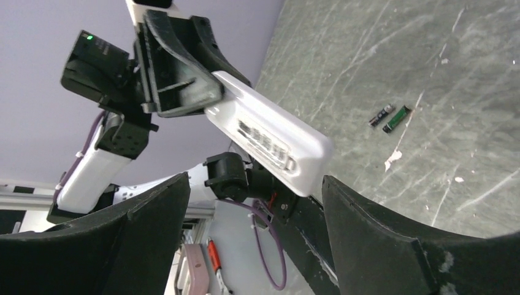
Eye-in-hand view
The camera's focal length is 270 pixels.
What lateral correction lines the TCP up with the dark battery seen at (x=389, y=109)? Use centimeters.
17.7 right
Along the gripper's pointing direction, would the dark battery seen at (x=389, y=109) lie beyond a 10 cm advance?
Yep.
